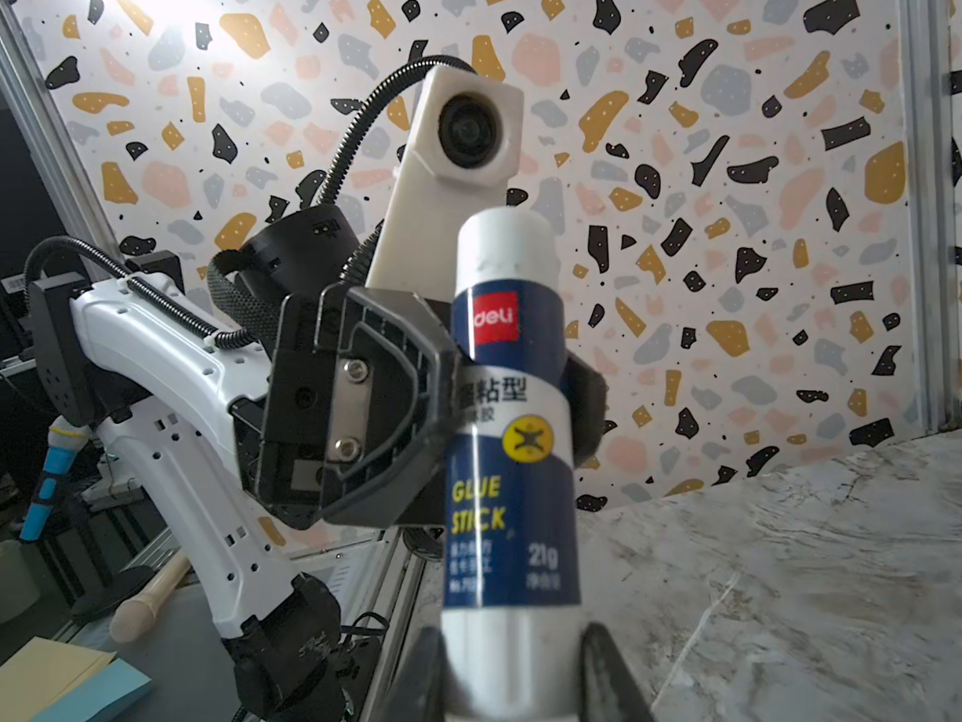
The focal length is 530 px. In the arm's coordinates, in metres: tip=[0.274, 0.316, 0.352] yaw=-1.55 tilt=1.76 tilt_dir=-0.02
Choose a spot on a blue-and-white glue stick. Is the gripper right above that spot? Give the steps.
Blue-and-white glue stick: pixel (511, 612)
Going straight down, the gripper lands at: (506, 653)
Error right in the picture ≈ 0.004 m
Error up in the picture ≈ -0.005 m, after correcting for the viewing angle (in raw pixels, the point is above the landing spot)
Picture right, in the arm's axes = (cos(yaw), sin(yaw)) = (cos(-1.55), sin(-1.55)) = (0.021, -1.000)
Picture up, in the arm's axes = (-sin(yaw), cos(yaw)) = (1.000, 0.021)
Move = error right × picture right + error up × picture up = 0.004 × (0.021, -1.000) + (-0.005) × (1.000, 0.021) = (-0.005, -0.004) m
Target = tip + move = (0.274, 0.316) + (-0.005, -0.004) = (0.269, 0.312) m
Length of the move = √((-0.005)² + (-0.004)²) = 0.006 m
Lined up (within 0.02 m)? 0.006 < 0.02, so yes
